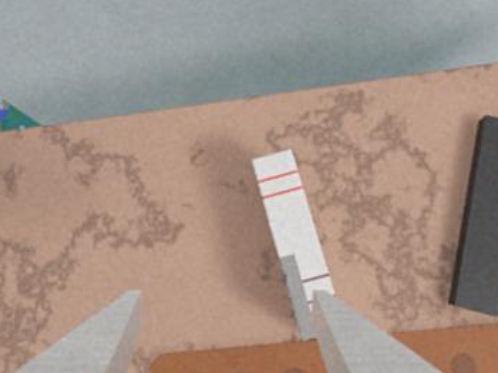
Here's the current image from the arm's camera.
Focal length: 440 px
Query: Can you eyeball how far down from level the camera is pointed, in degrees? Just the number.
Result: 76
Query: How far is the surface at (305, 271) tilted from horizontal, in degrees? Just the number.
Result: 0
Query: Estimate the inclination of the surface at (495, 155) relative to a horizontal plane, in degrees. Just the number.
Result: 0
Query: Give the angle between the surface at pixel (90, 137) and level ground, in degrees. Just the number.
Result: 0
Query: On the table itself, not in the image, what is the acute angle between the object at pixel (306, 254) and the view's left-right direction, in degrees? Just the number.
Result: 75
